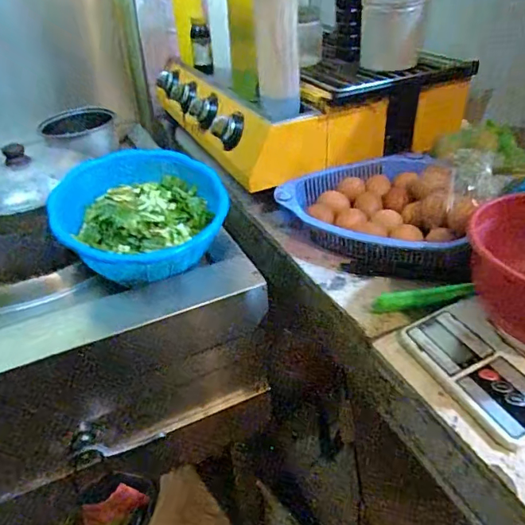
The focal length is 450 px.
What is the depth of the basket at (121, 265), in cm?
64.1
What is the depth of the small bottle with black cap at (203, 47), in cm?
90.4
